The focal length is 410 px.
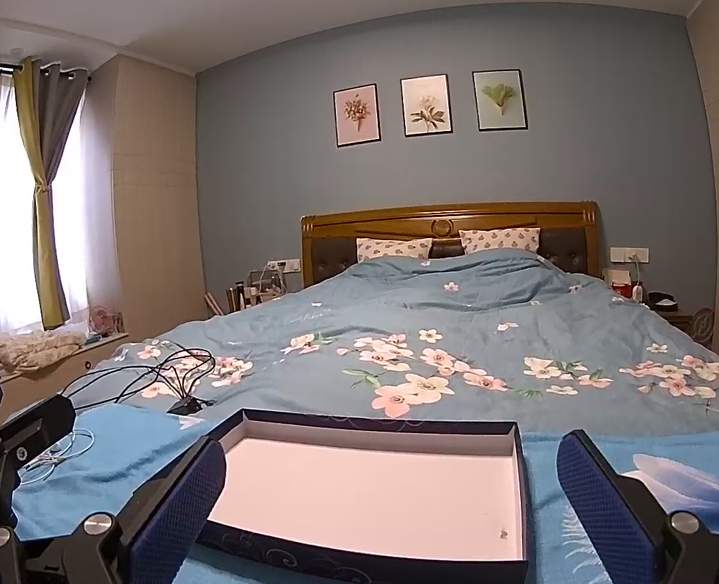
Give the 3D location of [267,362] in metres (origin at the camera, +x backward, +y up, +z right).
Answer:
(-1.018, -0.178, -0.238)

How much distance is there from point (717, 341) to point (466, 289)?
5.762 ft

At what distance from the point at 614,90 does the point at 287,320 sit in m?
2.28

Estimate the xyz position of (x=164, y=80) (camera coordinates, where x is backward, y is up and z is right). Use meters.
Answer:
(-2.546, 1.623, -1.491)

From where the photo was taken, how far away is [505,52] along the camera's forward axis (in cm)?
210.8

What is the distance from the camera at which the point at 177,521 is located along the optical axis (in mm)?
77

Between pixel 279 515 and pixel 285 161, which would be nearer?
pixel 279 515

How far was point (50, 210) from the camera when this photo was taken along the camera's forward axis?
2020 millimetres

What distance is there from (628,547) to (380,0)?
2812 millimetres

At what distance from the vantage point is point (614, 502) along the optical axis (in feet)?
0.23

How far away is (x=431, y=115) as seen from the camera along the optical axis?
2329 millimetres

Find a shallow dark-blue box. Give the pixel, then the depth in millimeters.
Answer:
[360, 563], 207 millimeters

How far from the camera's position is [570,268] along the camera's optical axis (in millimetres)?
2047

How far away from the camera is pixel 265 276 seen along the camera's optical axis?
2820 millimetres

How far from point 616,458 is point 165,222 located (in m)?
2.99

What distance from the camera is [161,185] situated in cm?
264.7
